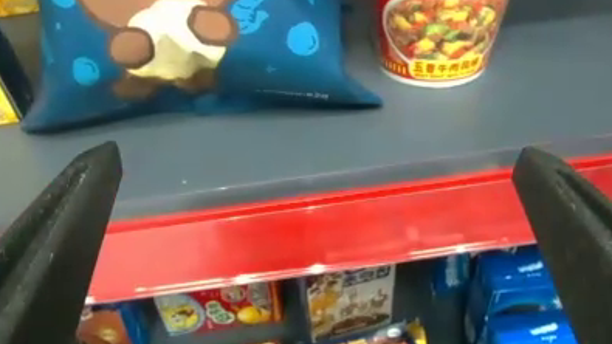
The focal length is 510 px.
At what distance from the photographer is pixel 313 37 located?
9.91 inches

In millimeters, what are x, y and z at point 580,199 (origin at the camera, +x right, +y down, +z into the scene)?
(56, 6, 107)

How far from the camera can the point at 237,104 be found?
0.28 m

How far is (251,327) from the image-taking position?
648 mm

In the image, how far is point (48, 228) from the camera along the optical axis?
9.2 centimetres

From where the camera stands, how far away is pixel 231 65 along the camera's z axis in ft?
0.82

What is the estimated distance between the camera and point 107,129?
27.2 centimetres

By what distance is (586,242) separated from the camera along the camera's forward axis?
0.10 m

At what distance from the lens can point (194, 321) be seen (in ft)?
2.13

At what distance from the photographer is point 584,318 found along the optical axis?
100mm

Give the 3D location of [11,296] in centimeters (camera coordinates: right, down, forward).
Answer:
(-4.8, 2.0, 7.9)
